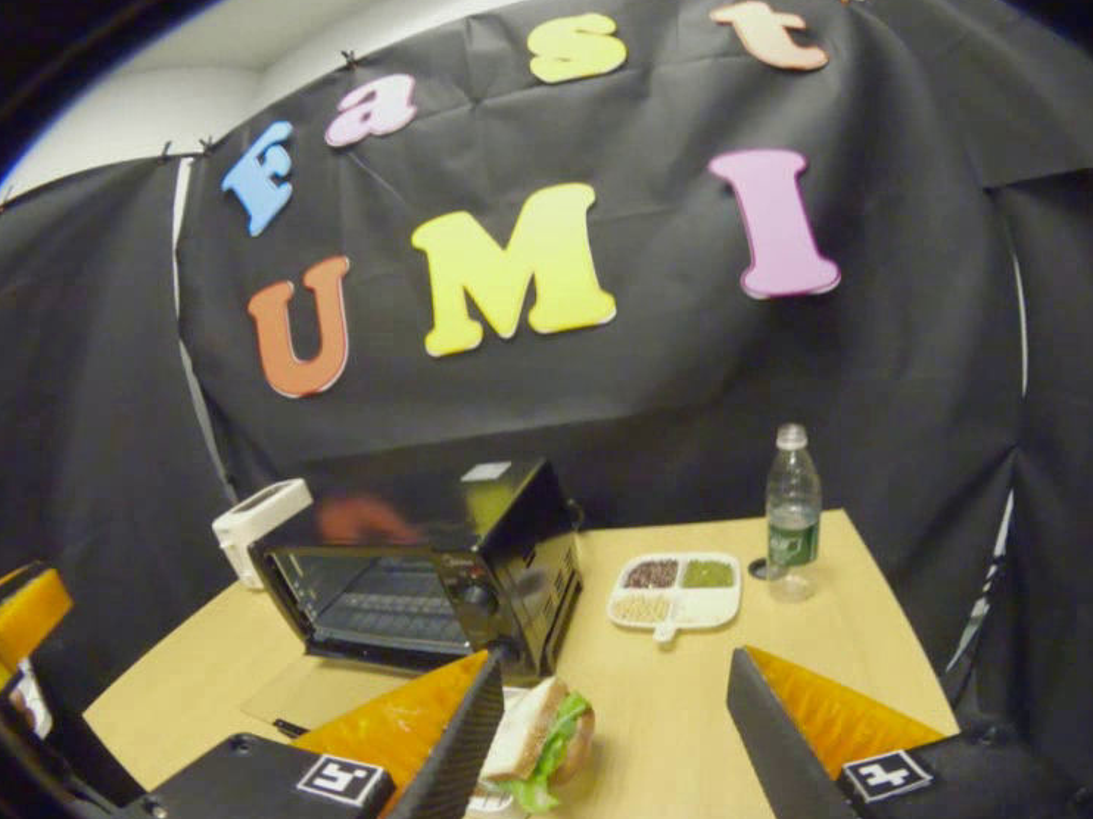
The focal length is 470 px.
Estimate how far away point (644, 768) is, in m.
0.335
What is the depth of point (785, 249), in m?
0.658
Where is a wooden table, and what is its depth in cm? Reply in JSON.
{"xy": [678, 816], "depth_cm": 27.6}
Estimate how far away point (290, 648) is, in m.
0.548
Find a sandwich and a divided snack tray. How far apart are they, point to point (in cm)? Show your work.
Sandwich: at (535, 746), depth ~ 25.6 cm
Divided snack tray: at (676, 589), depth ~ 59.4 cm
Offset across the image ~ 13.8 cm
Depth offset = 59.4 - 25.6 = 33.8 cm
Straight-line distance = sqrt(offset across the image**2 + depth offset**2) = sqrt(13.8**2 + 33.8**2) = 36.5 cm
